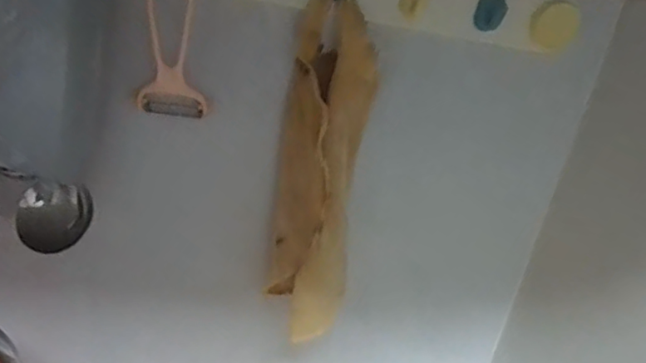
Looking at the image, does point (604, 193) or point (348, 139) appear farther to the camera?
point (604, 193)

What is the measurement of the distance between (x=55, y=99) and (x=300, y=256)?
0.818 ft

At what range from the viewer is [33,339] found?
0.673m

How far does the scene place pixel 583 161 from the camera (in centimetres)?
58.8

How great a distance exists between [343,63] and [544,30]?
0.577 feet

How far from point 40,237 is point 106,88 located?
0.467 feet

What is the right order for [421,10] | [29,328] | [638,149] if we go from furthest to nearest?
[29,328] > [638,149] > [421,10]

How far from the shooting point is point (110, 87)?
1.664ft

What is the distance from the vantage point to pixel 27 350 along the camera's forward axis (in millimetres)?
676

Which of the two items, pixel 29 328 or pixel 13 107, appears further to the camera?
pixel 29 328

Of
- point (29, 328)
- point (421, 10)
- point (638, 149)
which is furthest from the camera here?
point (29, 328)

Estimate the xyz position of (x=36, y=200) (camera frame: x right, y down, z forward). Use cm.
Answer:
(-25.0, 1.8, 50.6)

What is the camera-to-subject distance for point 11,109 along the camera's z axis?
0.498 metres

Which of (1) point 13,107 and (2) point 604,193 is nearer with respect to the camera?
(1) point 13,107

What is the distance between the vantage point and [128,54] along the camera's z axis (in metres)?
0.502

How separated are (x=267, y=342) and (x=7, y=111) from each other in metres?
0.404

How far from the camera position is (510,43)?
1.709ft

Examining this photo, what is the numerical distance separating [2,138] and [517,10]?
45.0 cm

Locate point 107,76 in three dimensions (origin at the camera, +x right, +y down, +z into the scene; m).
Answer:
(-0.182, -0.087, 0.499)

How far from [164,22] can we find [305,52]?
11.5cm

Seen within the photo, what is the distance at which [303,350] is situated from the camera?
736 mm

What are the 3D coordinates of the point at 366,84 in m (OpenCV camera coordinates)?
(0.036, -0.081, 0.504)

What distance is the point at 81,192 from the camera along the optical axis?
496 mm
